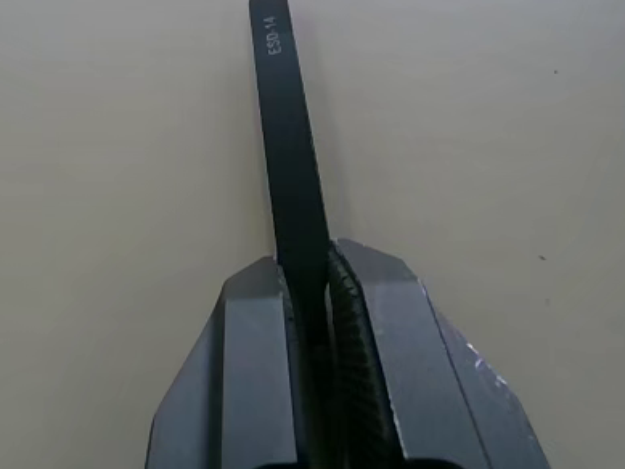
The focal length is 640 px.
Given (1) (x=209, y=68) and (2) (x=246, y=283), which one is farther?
(1) (x=209, y=68)

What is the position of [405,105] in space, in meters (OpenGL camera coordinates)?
(0.018, 0.026, -0.129)

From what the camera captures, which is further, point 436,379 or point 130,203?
point 130,203

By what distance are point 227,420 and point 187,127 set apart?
0.234 feet

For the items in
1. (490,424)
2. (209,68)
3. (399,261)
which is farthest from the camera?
(209,68)

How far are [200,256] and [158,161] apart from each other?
23 millimetres

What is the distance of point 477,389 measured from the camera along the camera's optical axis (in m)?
0.068

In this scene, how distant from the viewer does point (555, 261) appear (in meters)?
0.108

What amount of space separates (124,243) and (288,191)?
0.095 feet

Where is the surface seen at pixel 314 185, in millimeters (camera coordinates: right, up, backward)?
(0, 8, -109)

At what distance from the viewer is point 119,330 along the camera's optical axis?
0.314 ft

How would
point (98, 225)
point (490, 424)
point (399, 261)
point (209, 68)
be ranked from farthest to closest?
point (209, 68), point (98, 225), point (399, 261), point (490, 424)

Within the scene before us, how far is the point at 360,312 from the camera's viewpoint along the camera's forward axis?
0.251 ft

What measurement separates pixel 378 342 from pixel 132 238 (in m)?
0.052

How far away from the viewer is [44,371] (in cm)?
9.1

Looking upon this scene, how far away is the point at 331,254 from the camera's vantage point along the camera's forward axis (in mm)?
95

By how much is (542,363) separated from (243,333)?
4.8cm

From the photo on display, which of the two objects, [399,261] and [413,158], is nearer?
[399,261]

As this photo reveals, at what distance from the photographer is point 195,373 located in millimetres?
71

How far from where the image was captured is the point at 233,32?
0.462ft

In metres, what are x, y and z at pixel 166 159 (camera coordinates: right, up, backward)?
(-0.028, 0.014, -0.117)

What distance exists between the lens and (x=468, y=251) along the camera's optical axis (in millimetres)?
109

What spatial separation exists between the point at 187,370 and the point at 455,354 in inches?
1.16
